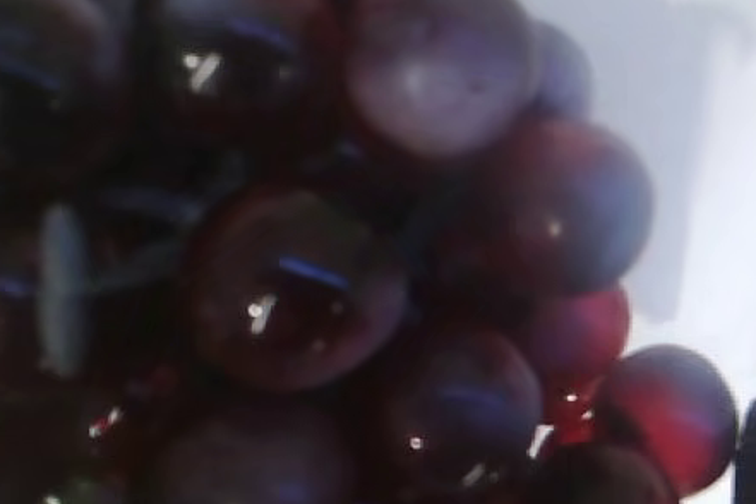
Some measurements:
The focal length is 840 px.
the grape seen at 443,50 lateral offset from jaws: 0.3 inches left
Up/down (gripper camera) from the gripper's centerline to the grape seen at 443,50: Up
